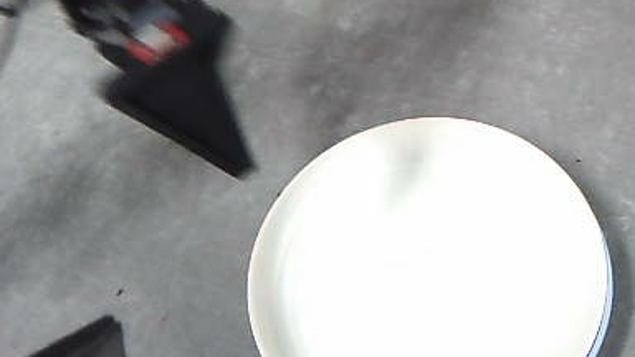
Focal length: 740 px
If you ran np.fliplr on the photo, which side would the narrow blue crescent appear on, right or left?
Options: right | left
left
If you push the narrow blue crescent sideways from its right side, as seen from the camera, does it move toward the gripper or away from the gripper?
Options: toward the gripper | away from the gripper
toward the gripper
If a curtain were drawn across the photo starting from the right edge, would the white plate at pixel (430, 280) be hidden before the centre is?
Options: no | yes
yes
